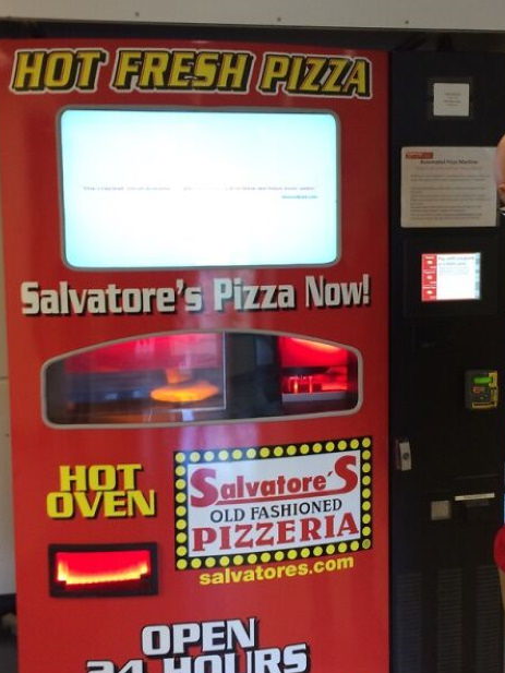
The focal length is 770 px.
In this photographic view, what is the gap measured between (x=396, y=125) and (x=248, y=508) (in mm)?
1063

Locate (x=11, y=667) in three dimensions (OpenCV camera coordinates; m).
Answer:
(-0.82, 1.13, 2.75)

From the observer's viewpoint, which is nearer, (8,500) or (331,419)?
(331,419)

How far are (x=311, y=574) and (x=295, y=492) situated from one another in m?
0.23

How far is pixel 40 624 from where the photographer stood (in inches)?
79.1

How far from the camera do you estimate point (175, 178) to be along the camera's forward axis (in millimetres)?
1909

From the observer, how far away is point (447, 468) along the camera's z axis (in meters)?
2.11

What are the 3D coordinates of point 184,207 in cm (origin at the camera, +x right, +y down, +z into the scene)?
(-17, -32, 192)

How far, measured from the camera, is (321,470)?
2.02m

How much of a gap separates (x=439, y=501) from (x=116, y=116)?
1.32m

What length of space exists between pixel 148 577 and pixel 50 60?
1.29m

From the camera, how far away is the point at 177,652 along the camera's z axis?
2026 mm

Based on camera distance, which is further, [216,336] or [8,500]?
[8,500]

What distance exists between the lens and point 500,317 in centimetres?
209

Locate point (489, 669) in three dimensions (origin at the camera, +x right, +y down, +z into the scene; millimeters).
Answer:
(684, 960, 2222)

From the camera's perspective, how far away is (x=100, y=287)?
189cm

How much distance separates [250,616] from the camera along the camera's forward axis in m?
2.04

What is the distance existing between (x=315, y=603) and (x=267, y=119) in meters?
1.27

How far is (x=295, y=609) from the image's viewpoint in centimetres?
206

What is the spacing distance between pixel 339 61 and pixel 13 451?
127 cm
